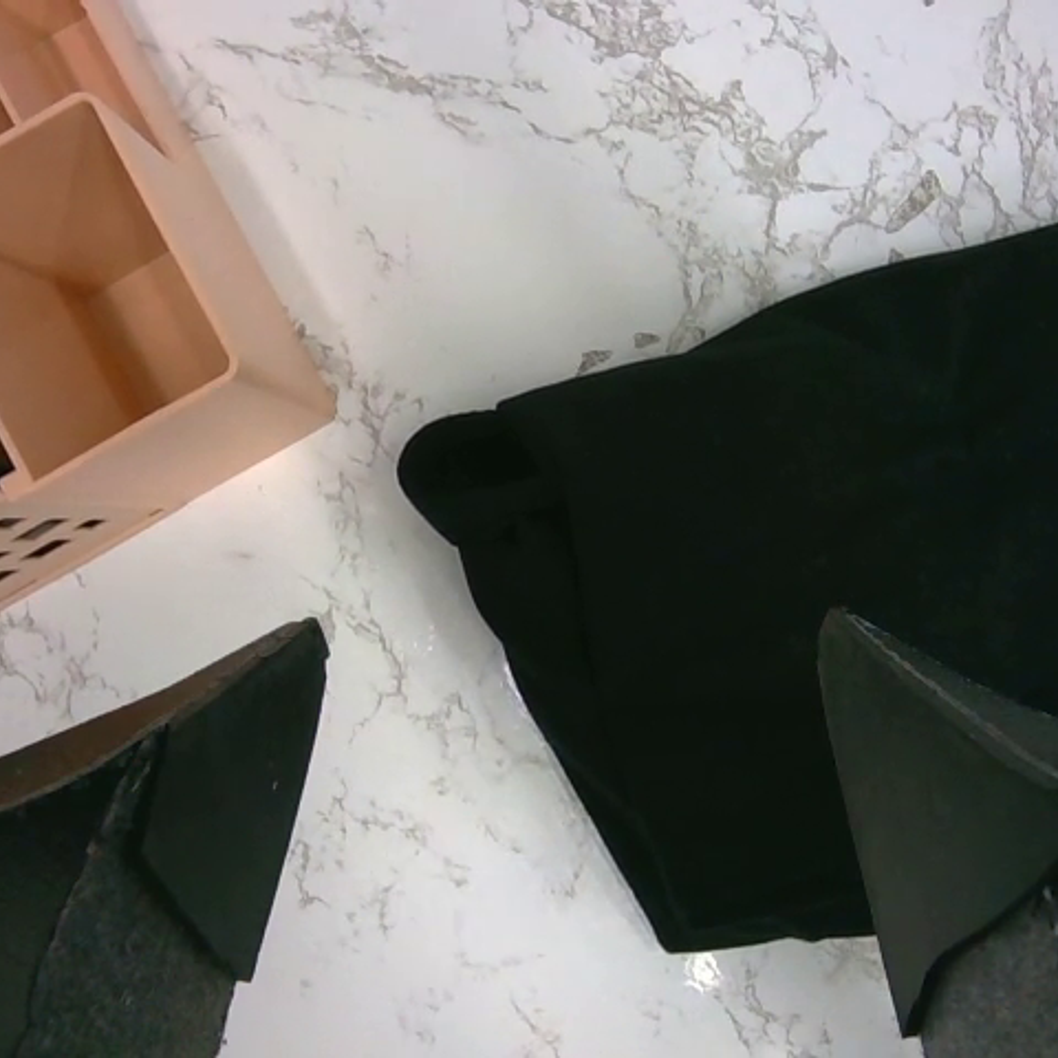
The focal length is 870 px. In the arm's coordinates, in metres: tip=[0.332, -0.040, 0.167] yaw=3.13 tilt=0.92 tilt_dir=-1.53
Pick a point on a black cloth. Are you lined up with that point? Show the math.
Black cloth: pixel (992, 450)
Where the gripper would land, going straight down: (594, 606)
Error right in the image ≈ 0.124 m
Error up in the image ≈ 0.047 m
Image right, in the arm's axes = (cos(yaw), sin(yaw)) = (cos(3.13), sin(3.13)) = (-1.000, 0.012)
Image up, in the arm's axes = (-sin(yaw), cos(yaw)) = (-0.012, -1.000)
Move = error right × image right + error up × image up = 0.124 × (-1.000, 0.012) + 0.047 × (-0.012, -1.000) = (-0.125, -0.046) m
Target = tip + move = (0.332, -0.040) + (-0.125, -0.046) = (0.207, -0.086) m
Length of the move = √((-0.125)² + (-0.046)²) = 0.133 m
Lined up (within 0.02 m)? 0.133 ≥ 0.02, so no
